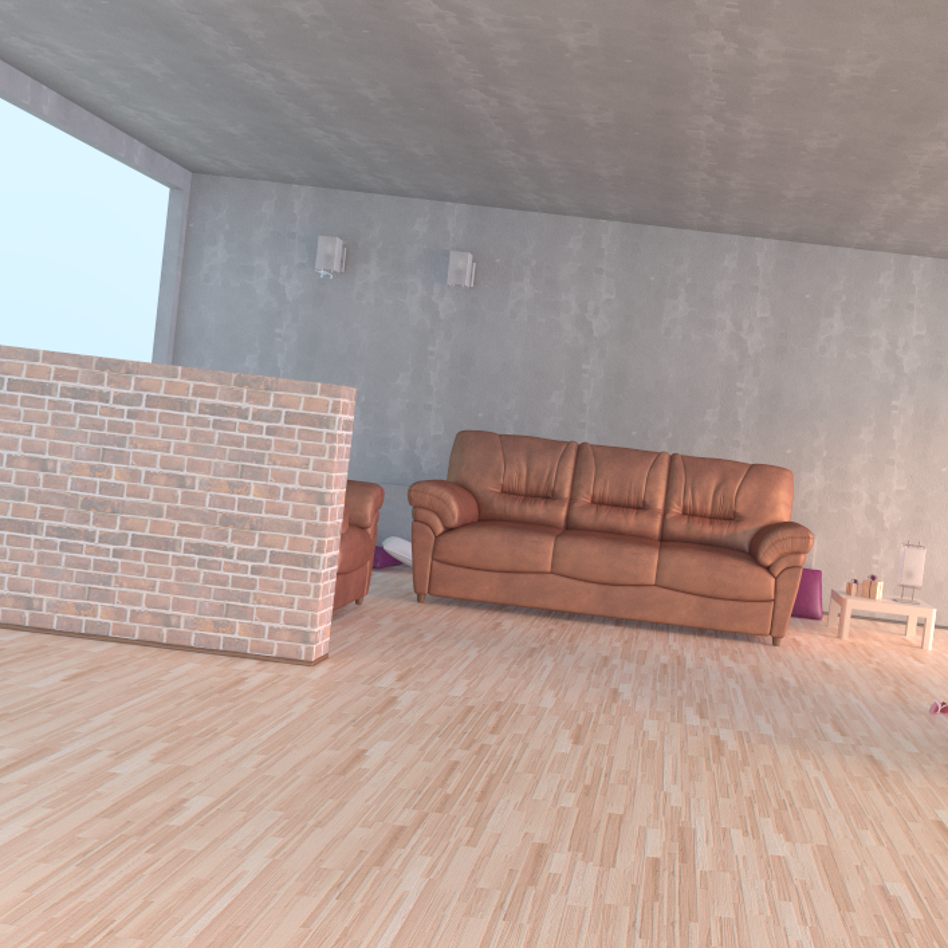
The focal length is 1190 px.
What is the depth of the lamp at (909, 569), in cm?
714.5
